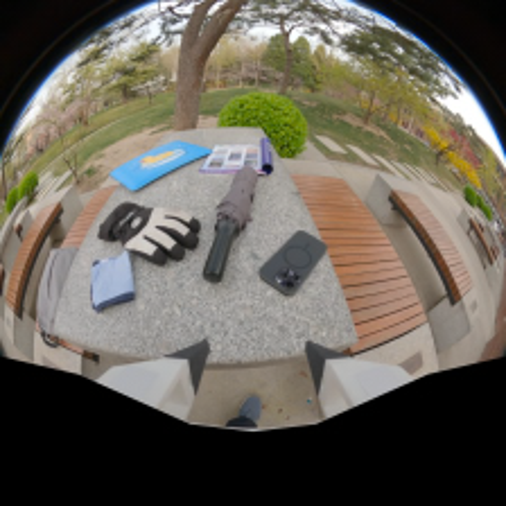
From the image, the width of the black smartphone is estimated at 70 millimeters.
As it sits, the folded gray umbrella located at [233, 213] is 55 millimeters tall.
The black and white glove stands 41 millimeters high.
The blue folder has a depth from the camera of 554 millimeters.
